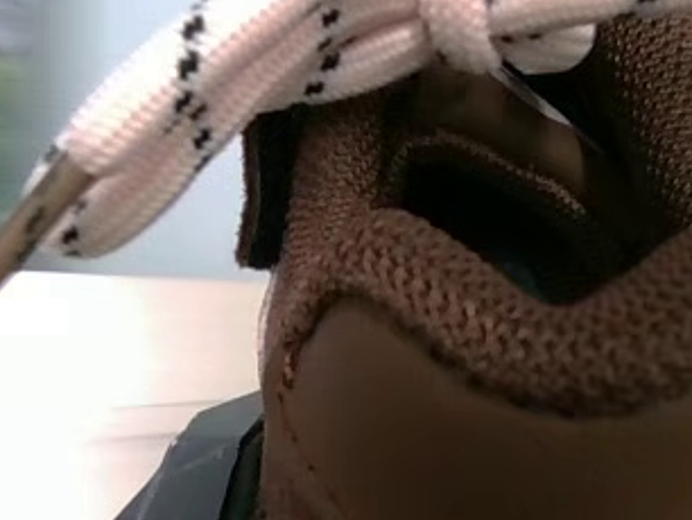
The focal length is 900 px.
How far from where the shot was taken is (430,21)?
7.0 centimetres

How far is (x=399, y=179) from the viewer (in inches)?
3.26

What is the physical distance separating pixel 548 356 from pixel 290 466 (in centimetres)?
2.2

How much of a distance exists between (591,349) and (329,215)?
0.085 feet

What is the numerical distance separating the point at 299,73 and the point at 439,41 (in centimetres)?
1.1

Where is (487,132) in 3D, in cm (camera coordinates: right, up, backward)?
(1.3, 1.2, -8.4)

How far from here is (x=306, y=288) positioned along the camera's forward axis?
6.4 cm

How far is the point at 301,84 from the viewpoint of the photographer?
72 mm

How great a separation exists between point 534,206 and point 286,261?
0.031 m

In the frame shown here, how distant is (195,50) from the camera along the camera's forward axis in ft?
0.223

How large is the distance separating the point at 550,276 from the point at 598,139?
15 millimetres

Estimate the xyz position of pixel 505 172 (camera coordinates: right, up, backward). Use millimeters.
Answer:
(16, 8, -87)

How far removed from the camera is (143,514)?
7.2 cm

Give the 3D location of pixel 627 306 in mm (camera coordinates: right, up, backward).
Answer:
(18, -3, -57)

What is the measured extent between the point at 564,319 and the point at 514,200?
1.35 inches

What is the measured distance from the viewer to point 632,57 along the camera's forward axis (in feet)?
0.265

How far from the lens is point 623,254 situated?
0.086 metres

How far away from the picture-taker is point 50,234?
2.88 inches
